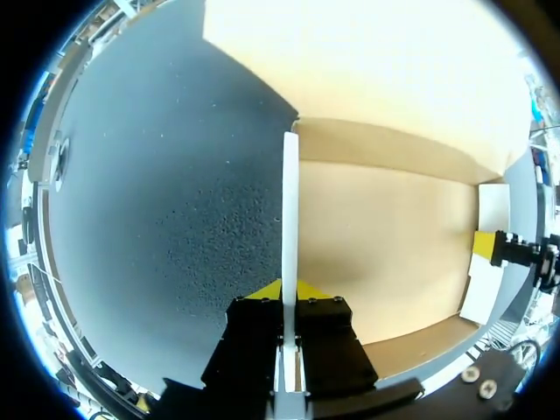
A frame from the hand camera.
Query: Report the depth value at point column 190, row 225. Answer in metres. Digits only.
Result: 0.110
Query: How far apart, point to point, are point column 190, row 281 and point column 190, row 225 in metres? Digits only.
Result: 0.041
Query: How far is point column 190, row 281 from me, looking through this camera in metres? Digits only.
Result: 0.112
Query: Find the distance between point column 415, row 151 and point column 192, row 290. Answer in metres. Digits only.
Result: 0.191
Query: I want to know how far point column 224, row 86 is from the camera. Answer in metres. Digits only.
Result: 0.105
